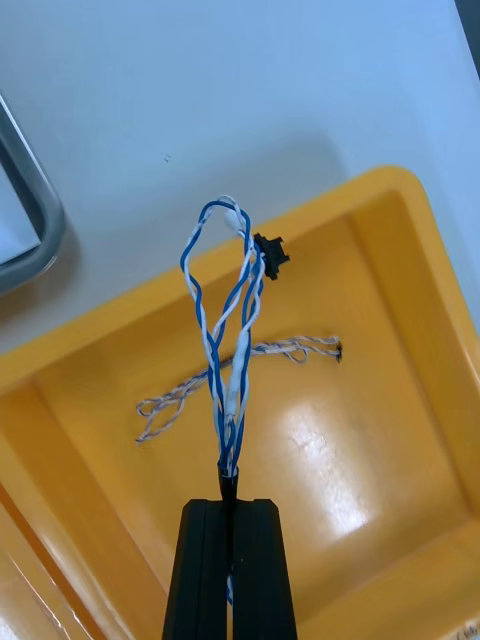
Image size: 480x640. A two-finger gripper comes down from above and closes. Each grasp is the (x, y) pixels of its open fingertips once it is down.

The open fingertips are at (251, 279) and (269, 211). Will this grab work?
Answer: Yes

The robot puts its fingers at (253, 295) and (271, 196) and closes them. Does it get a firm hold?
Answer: Yes

